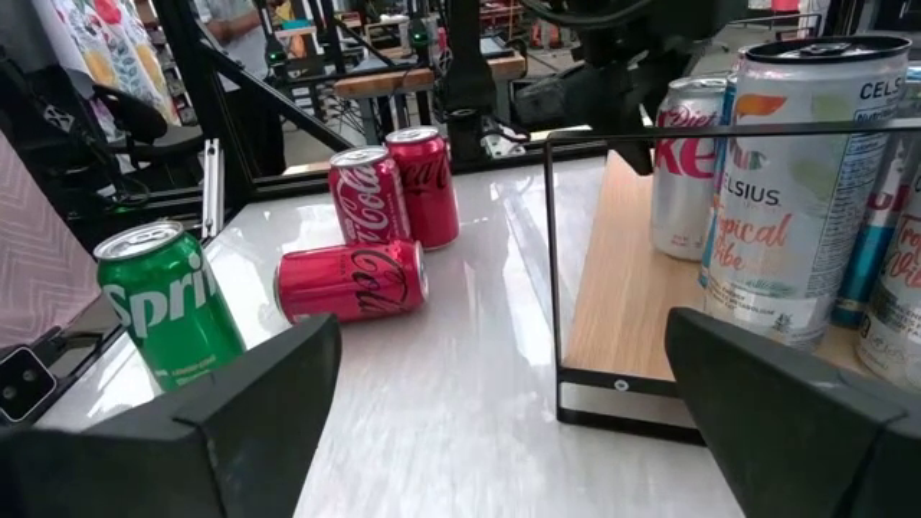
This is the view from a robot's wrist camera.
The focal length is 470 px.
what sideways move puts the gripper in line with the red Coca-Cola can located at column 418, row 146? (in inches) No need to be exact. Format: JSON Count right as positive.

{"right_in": -2}

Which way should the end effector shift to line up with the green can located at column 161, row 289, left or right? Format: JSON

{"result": "left"}

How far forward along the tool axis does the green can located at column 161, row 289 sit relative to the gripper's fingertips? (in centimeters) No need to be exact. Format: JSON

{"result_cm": 19}

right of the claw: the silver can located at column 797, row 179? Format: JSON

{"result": true}

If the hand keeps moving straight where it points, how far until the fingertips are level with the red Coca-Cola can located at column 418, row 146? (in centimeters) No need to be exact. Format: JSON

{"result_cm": 37}

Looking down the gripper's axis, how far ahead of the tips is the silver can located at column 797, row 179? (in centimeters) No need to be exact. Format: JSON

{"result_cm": 10}

